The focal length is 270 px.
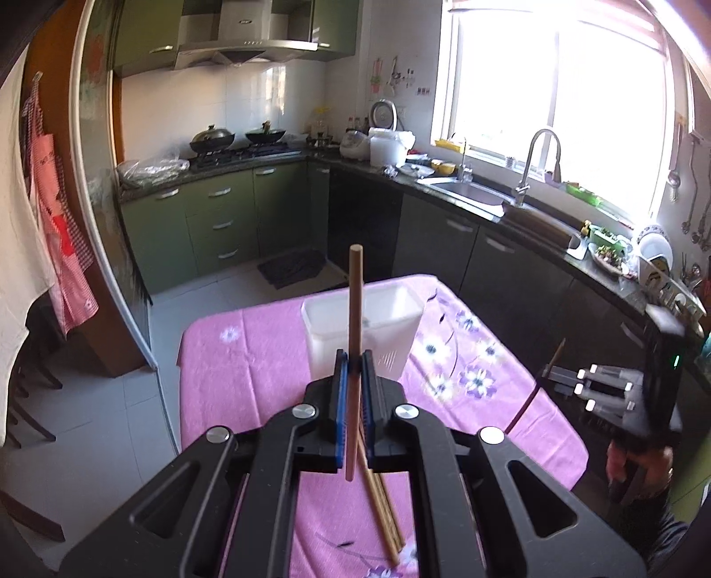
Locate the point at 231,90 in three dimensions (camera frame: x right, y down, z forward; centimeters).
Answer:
(-92.3, -152.8, 151.4)

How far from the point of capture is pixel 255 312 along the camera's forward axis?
1.759 feet

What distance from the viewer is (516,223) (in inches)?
33.68

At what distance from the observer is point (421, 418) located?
0.073 meters

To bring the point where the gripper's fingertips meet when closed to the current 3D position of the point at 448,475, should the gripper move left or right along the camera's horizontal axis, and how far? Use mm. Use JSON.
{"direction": "right", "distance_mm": 22}

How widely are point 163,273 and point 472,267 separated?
1803 millimetres

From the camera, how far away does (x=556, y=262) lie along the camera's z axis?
0.708 m

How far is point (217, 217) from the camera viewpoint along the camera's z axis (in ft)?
5.103

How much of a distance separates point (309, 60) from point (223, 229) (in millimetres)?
1656

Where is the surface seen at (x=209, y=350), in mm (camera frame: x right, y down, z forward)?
(-261, 107, 445)

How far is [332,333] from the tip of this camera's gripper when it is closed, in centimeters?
15.7

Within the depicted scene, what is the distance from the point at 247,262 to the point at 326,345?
1783 mm

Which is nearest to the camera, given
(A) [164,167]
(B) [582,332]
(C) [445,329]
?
(C) [445,329]

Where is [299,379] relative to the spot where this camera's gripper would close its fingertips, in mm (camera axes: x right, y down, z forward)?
(-84, 106, 286)

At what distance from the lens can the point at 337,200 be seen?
5.282 feet

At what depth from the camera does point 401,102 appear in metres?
1.542

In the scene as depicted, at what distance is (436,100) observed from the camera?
1.357 m

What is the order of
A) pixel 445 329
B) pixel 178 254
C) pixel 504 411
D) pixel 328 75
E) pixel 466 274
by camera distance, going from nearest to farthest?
pixel 504 411 < pixel 445 329 < pixel 466 274 < pixel 178 254 < pixel 328 75

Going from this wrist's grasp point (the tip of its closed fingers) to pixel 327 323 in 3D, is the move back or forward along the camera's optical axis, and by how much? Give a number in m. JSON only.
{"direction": "forward", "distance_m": 0.196}

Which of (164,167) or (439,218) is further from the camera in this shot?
(164,167)

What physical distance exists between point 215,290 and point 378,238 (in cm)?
115.7

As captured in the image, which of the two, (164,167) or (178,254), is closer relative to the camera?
(164,167)

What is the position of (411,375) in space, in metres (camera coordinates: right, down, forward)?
(0.099, 0.140, 0.436)

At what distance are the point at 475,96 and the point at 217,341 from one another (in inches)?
72.30

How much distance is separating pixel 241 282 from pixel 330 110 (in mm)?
1627

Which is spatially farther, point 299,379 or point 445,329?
point 445,329

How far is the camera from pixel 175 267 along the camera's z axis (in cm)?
154.3
